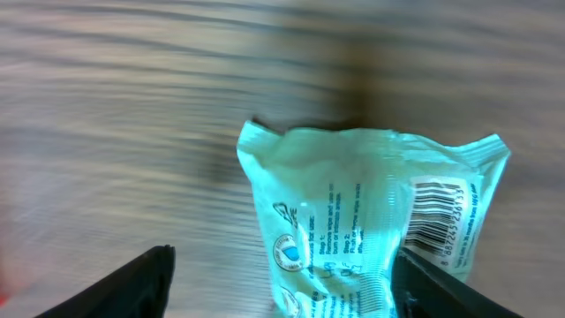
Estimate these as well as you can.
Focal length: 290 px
the snack bag near (364, 191) observed depth = 8.9 cm.
claw alignment to the snack bag near (364, 191) = Right: 2.7 cm; up: 2.4 cm.
